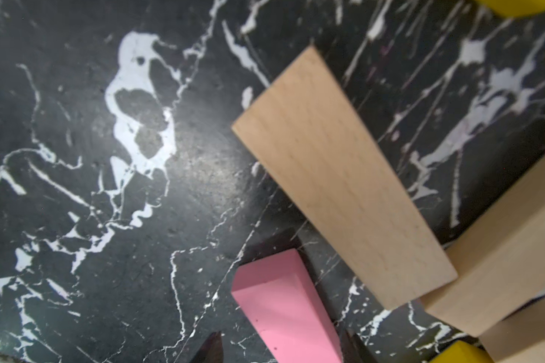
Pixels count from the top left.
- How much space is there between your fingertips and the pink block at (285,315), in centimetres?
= 1.1
